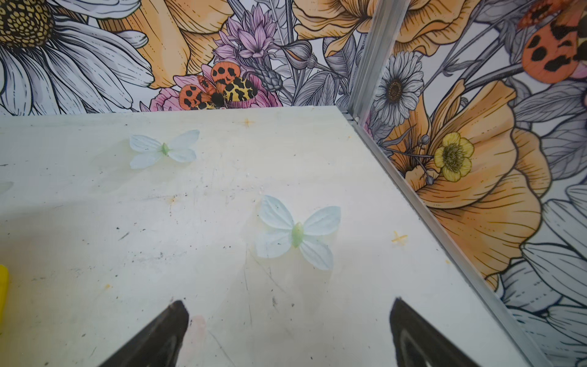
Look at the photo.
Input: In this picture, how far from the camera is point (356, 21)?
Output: About 38.5 centimetres.
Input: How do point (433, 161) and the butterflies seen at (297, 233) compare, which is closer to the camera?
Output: The butterflies seen at (297, 233).
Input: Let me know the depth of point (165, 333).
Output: About 7.7 centimetres.
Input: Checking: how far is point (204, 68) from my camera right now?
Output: About 38.1 centimetres.
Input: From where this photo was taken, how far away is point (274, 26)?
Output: About 36.1 centimetres.
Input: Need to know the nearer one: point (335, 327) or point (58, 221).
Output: Point (335, 327).
